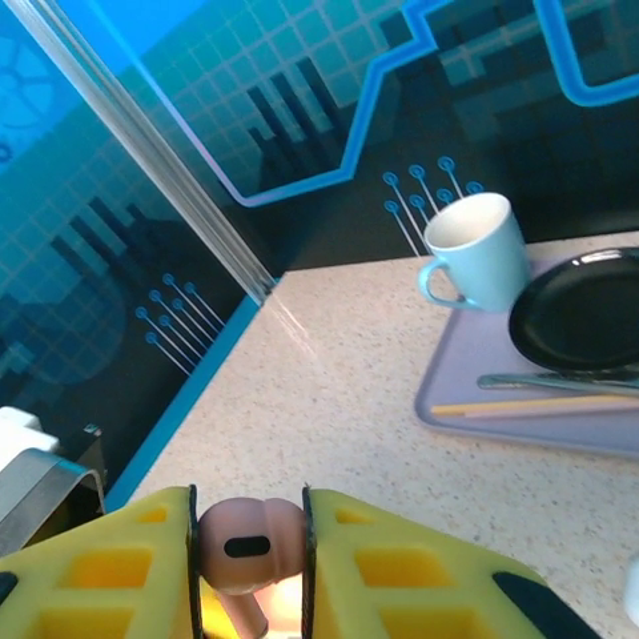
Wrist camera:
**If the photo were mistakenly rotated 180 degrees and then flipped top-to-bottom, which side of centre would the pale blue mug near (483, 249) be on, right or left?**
Left

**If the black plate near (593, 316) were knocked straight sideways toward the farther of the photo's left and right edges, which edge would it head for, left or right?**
Left

